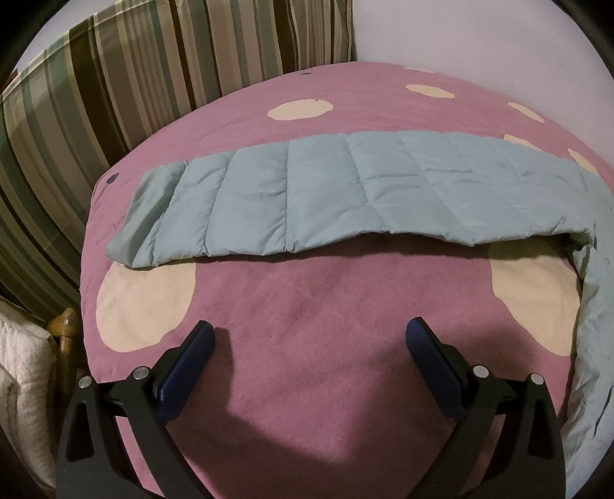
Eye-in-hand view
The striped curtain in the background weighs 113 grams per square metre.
1. Say the depth of the light blue quilted garment at (345, 192). In centimeters, please. Leave out the unit.
14.4
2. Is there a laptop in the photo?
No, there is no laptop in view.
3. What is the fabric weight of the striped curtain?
113 grams per square metre
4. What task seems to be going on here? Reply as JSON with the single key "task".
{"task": "handling or folding a quilted cloth item laid out on a bed-like surface"}
5. Which is the more faraway one, the spot at pixel (170, 307) or the spot at pixel (409, 440)?
spot at pixel (170, 307)
6. Can you see whether the spot at pixel (406, 317) or the spot at pixel (143, 233) is farther from the camera?
spot at pixel (143, 233)
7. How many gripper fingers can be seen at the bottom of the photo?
Two fingers
